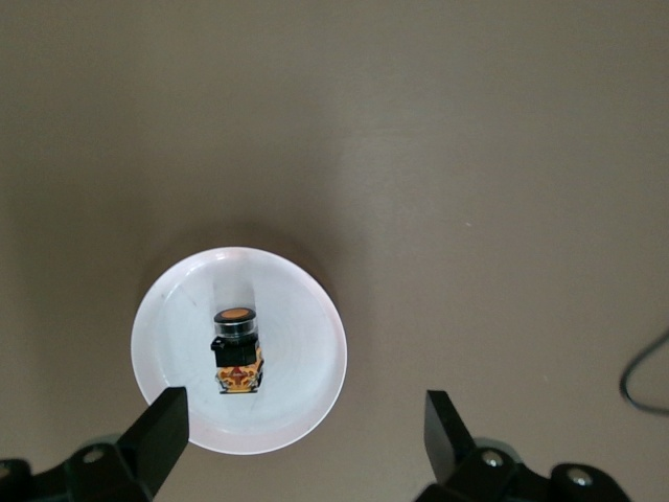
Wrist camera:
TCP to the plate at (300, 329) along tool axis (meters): 0.19
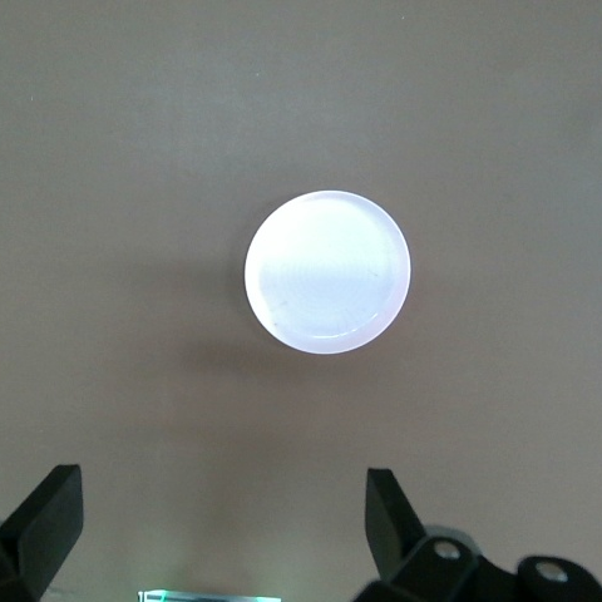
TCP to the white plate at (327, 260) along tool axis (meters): 0.39
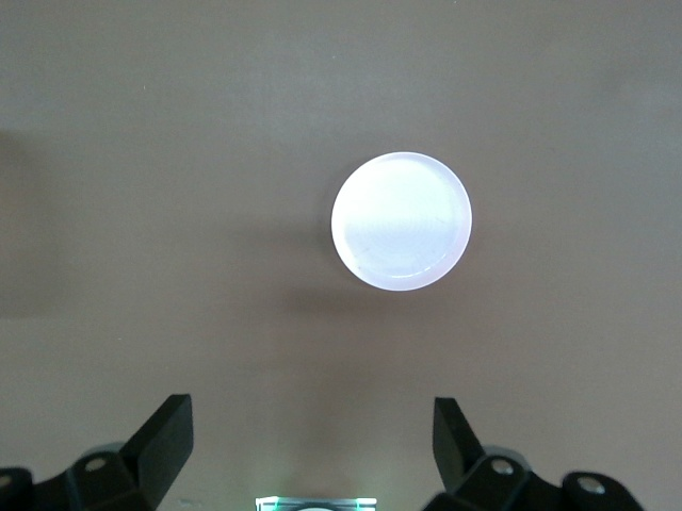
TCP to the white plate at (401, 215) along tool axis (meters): 0.40
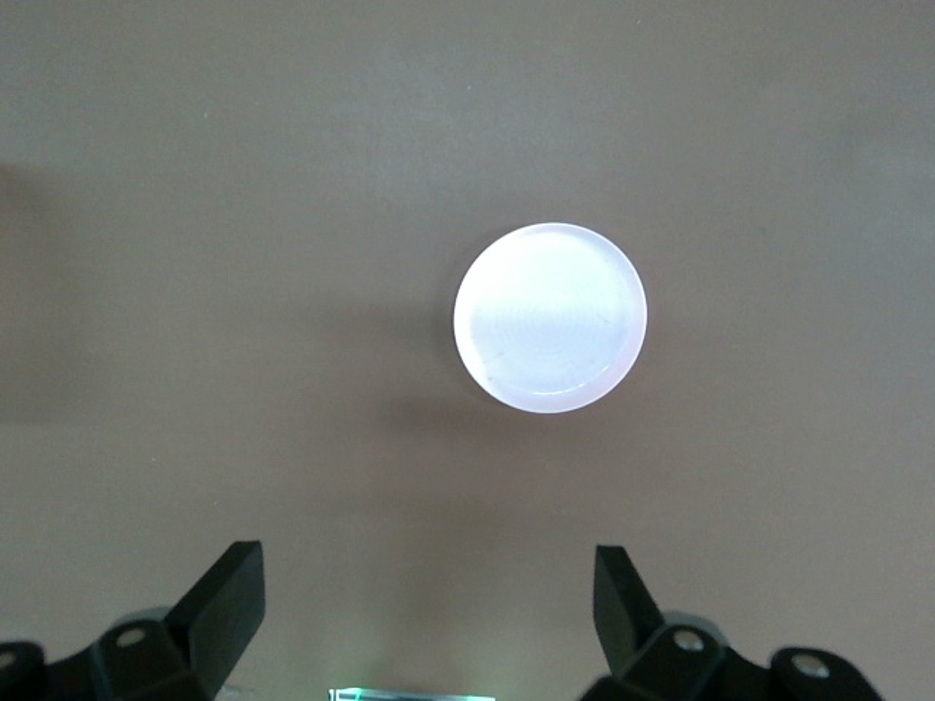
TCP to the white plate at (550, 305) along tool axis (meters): 0.40
